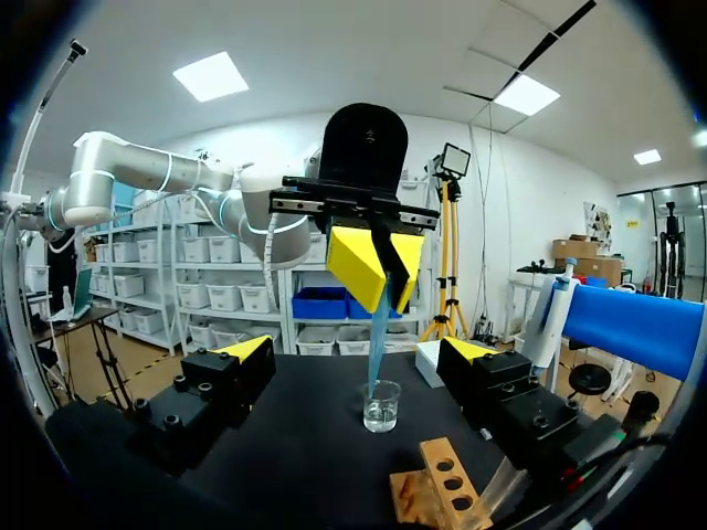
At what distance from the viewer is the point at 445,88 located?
5.662ft

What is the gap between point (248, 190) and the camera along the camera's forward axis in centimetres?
29.8

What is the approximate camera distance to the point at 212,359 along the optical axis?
0.067m

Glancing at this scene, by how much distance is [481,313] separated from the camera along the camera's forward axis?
7.732 feet

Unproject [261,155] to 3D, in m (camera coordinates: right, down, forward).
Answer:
(-1.066, -1.134, 2.230)

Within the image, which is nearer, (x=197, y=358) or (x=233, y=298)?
(x=197, y=358)

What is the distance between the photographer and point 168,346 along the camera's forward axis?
1.690m

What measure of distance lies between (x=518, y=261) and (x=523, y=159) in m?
1.419

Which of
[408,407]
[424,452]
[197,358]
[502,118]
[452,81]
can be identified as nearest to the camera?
[197,358]

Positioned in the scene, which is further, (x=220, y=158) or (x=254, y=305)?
(x=220, y=158)

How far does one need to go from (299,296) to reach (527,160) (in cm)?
334.9

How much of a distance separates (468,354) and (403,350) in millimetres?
1894

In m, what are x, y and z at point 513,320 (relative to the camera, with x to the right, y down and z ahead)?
(1.907, 0.771, 2.334)

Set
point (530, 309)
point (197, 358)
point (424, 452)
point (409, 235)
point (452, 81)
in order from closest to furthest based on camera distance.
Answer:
point (197, 358) → point (409, 235) → point (424, 452) → point (452, 81) → point (530, 309)

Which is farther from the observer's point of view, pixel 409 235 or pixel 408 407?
pixel 408 407

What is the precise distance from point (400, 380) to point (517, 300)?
8.579 feet

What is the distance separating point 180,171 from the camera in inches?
16.49

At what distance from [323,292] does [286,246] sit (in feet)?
6.123

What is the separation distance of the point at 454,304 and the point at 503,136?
2.381m

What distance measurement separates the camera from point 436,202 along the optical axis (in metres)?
1.804

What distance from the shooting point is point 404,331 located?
217.8cm

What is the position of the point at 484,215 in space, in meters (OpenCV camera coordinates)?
(1.442, -0.484, 2.358)

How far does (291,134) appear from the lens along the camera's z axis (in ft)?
7.360
